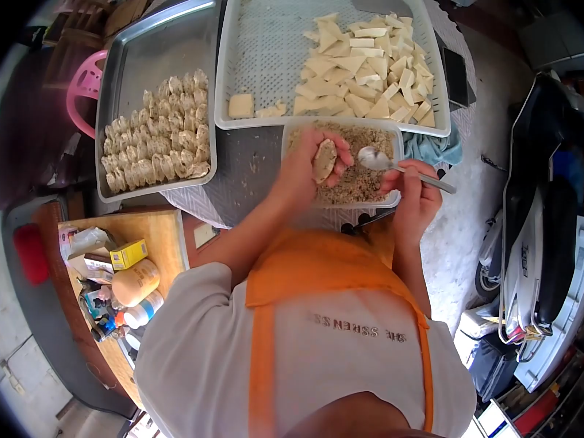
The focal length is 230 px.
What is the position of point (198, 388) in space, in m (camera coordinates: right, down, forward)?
(-0.071, 0.122, 0.119)

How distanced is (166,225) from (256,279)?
48.8 cm

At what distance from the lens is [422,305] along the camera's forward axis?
13.20 inches

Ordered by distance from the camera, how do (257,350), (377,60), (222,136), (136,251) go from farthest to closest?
1. (136,251)
2. (222,136)
3. (377,60)
4. (257,350)

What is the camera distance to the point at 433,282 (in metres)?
1.224

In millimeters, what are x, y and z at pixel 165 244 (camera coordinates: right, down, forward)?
(-384, 71, 600)

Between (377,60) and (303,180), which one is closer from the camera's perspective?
(303,180)

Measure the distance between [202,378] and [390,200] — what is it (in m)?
0.382

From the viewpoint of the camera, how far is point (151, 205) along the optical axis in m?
1.141

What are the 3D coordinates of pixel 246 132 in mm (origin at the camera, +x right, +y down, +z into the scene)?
(-90, -169, 411)

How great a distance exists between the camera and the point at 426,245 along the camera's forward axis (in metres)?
1.193

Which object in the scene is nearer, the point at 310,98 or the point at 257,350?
the point at 257,350

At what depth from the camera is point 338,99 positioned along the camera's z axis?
36.9 centimetres

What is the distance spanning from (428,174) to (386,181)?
0.060 m

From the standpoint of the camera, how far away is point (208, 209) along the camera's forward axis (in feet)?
1.446

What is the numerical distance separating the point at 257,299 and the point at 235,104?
349 millimetres

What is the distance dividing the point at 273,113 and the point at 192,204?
0.244 metres

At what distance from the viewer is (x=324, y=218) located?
0.437 m

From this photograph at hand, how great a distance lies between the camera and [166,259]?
1.983 feet

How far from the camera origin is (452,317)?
1240mm

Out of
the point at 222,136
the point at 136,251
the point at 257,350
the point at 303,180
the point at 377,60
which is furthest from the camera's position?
the point at 136,251

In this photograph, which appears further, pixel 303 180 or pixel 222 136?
pixel 222 136

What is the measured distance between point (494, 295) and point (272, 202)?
1.392 meters
